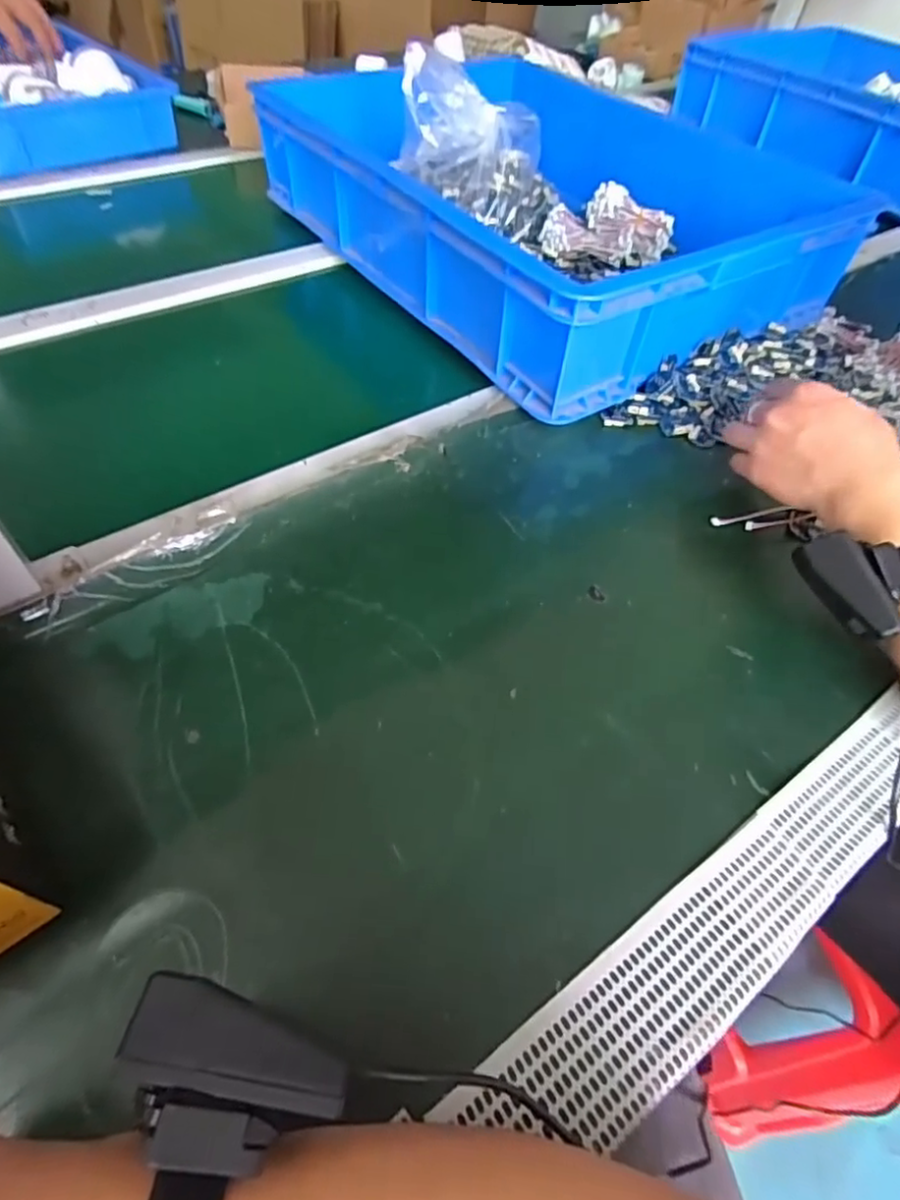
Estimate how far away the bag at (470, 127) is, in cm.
67.5
